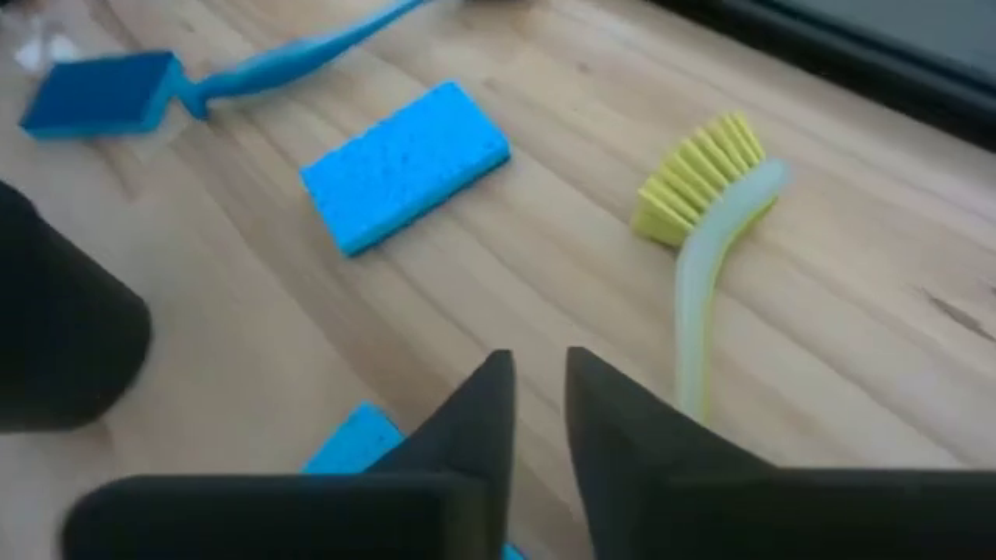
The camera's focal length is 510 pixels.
<question>is the yellow-green dish brush at column 710, row 192 left of the jaws</question>
<answer>No.</answer>
<question>left or right of the jaws: the blue rectangular sponge at column 420, row 156
Reply in plain English.</question>
<answer>To reach the blue rectangular sponge at column 420, row 156, the hand has to go left.</answer>
<question>Can you tell me the distance from the gripper's fingers to the blue dish brush at column 101, row 95? Use cm. Reply in plain English.</question>
<answer>From the fingertips, the distance to the blue dish brush at column 101, row 95 comes to 40.9 cm.</answer>
